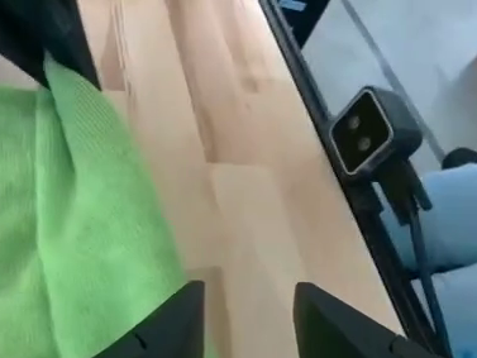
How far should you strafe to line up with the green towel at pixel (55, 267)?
Left: 82mm.

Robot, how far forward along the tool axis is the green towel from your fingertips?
64mm.

